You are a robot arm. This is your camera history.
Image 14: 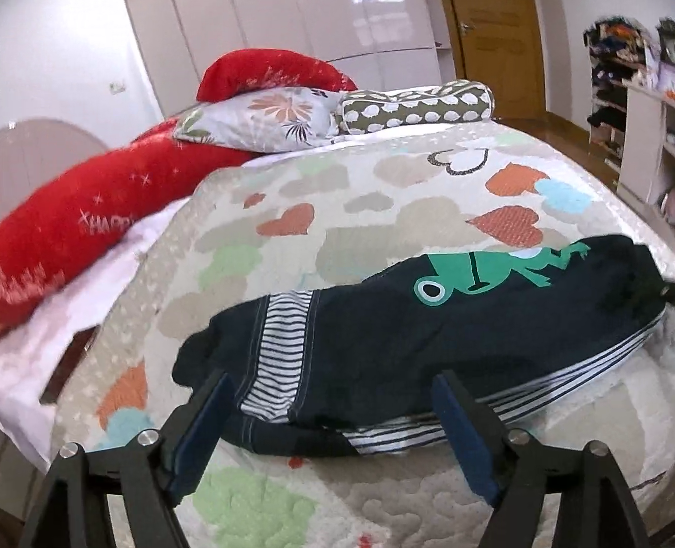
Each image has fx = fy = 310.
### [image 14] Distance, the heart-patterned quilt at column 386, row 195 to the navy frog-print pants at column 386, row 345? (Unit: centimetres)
27.2

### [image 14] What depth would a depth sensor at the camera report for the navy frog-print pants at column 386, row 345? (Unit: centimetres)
21.7

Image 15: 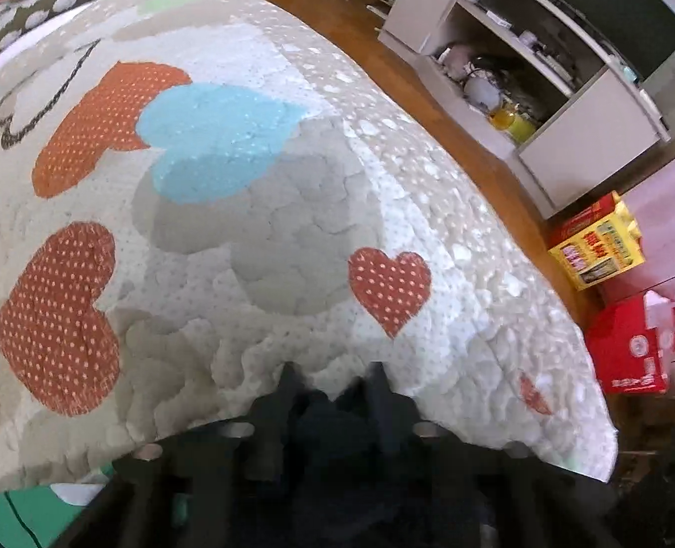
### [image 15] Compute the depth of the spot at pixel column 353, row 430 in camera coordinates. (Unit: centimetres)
9.1

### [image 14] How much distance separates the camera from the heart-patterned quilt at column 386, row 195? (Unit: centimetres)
43.0

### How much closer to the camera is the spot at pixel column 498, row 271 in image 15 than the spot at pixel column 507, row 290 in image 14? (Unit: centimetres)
6.0

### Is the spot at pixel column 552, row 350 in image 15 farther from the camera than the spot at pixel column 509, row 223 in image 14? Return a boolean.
False

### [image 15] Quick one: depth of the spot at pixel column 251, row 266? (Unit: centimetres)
12.7

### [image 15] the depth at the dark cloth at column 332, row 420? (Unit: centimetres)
9.5

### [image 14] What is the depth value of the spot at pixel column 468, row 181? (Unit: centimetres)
41.3

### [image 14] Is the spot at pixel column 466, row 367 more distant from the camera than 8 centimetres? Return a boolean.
True

